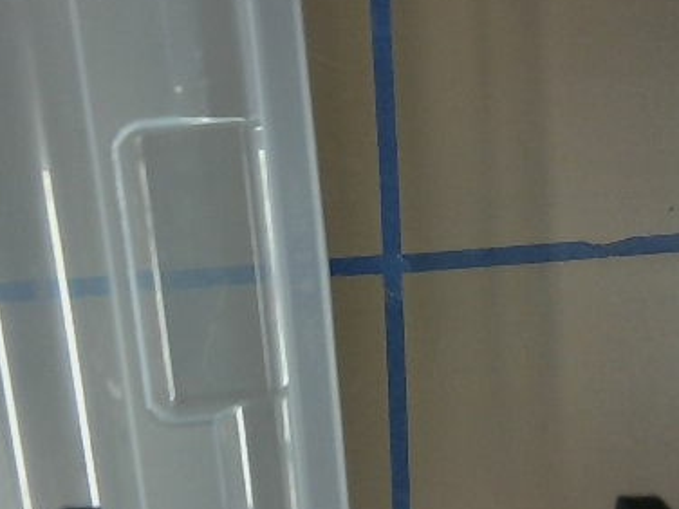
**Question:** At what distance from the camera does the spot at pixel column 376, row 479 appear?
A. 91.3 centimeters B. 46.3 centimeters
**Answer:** B. 46.3 centimeters

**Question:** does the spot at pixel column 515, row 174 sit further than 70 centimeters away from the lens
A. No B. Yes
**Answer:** A. No

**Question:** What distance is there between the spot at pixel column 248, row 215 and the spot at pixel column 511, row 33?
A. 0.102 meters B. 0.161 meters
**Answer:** B. 0.161 meters

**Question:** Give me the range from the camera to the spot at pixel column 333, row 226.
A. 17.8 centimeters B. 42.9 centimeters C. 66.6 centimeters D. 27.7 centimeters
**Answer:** B. 42.9 centimeters

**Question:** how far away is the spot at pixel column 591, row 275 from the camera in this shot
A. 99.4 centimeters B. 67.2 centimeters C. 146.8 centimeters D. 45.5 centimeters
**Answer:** D. 45.5 centimeters

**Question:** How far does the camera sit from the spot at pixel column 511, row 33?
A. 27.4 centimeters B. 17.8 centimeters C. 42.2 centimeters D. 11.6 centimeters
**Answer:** C. 42.2 centimeters

